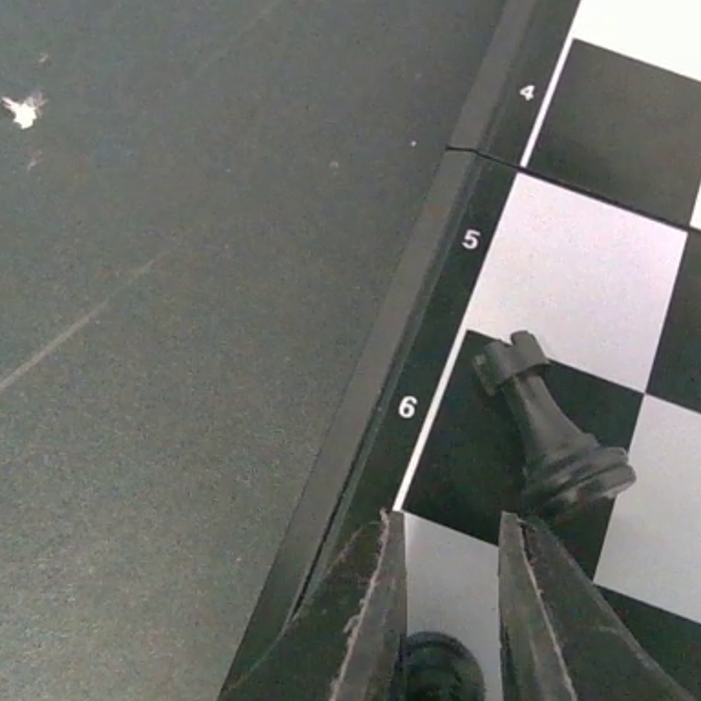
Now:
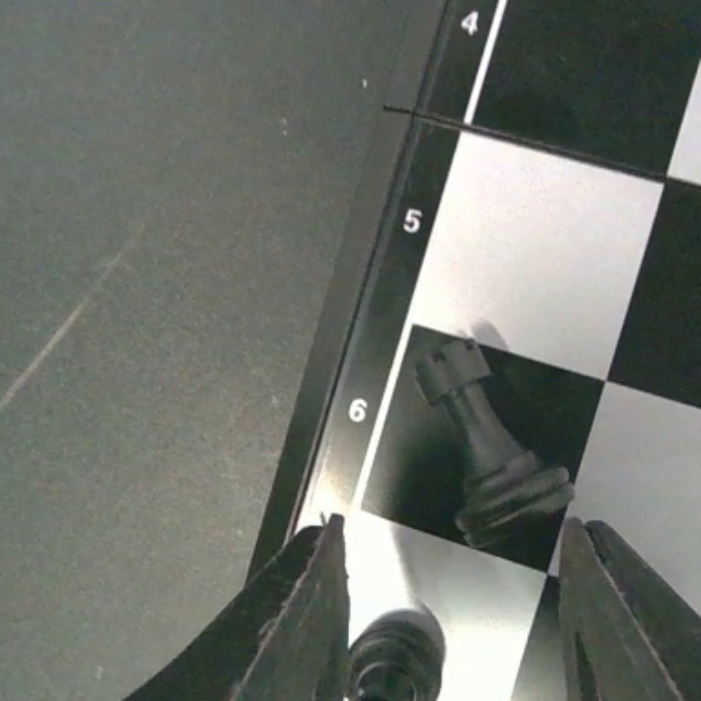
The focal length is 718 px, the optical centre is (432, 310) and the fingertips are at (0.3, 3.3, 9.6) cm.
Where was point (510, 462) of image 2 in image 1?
[572, 440]
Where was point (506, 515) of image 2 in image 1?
[568, 489]
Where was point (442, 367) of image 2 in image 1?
[508, 353]
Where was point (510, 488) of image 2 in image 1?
[574, 460]
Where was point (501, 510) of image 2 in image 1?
[563, 483]
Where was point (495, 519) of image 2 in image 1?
[556, 493]
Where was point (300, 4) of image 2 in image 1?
[360, 75]
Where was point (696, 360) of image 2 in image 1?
out of view
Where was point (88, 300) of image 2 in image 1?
[107, 302]
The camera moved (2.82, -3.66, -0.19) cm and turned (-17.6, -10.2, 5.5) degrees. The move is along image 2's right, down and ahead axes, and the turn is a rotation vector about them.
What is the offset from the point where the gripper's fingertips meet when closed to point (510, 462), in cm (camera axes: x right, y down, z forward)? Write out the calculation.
In image 1: (572, 440)
Lens distortion: small
Corrected for the turn = (572, 440) rotated by (17.6, 10.2, -5.5) degrees = (712, 197)
Shift in y = 197 - 462 = -265 px
Pixels from centre = 197 - 310 = -113 px
Depth = (focal length * move down - pixels from centre * move ahead) / shift = (718 * (-3.66) - (-113) * (-0.19)) / (-265) = (-2627.88 - 21.47) / (-265) = -2649.35 / (-265) = 10.0 cm
Right of the camera = (x - centre x) * depth / focal length = (510 - 432) * 10.0 / 718 = 1.1 cm
Down from the camera = (y - centre y) * depth / focal length = (462 - 310) * 10.0 / 718 = 2.1 cm
From the fingertips = (right, down, depth) - fingertips = (1.1, 2.1, 10.0) - (0.3, 3.3, 9.6) = (0.8, -1.2, 0.4) cm
Between the fingers? maybe
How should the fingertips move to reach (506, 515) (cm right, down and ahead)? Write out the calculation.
In image 1: (568, 489)
Lens distortion: small
Corrected for the turn = (568, 489) rotated by (17.6, 10.2, -5.5) degrees = (708, 247)
Shift in y = 247 - 515 = -268 px
Pixels from centre = 247 - 310 = -63 px
Depth = (focal length * move down - pixels from centre * move ahead) / shift = (718 * (-3.66) - (-63) * (-0.19)) / (-268) = (-2627.88 - 11.97) / (-268) = -2639.85 / (-268) = 9.9 cm
Right of the camera = (x - centre x) * depth / focal length = (506 - 432) * 9.9 / 718 = 1.0 cm
Down from the camera = (y - centre y) * depth / focal length = (515 - 310) * 9.9 / 718 = 2.8 cm
From the fingertips = (right, down, depth) - fingertips = (1.0, 2.8, 9.9) - (0.3, 3.3, 9.6) = (0.7, -0.5, 0.3) cm
Between the fingers? maybe
